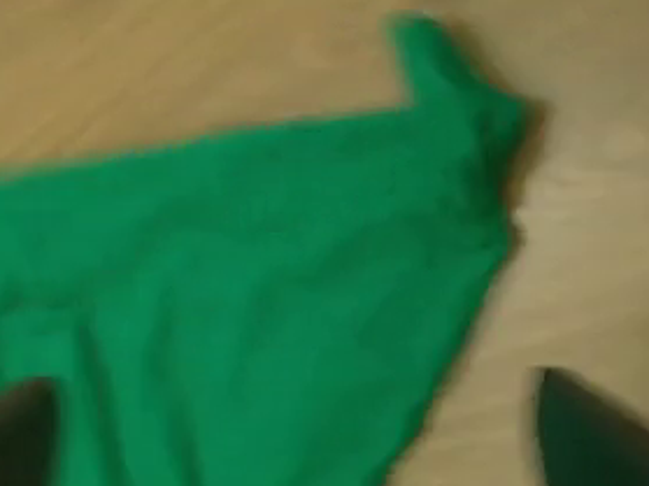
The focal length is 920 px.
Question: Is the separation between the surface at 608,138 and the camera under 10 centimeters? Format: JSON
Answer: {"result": false}

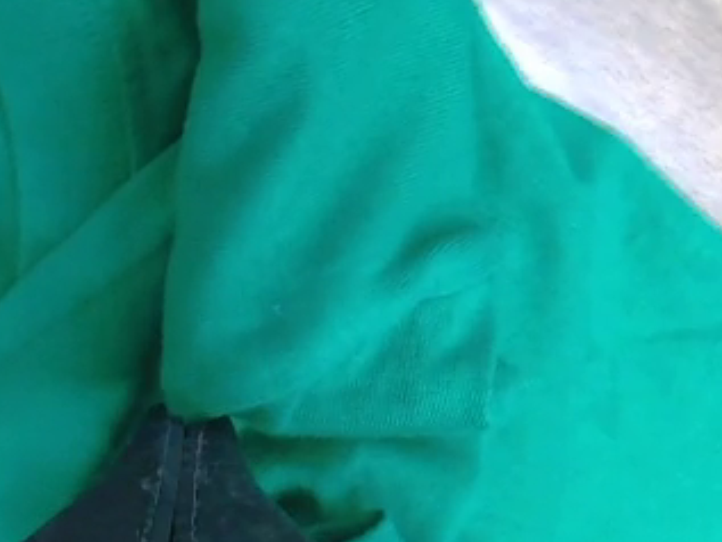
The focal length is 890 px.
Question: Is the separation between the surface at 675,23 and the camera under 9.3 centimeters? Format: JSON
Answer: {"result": false}

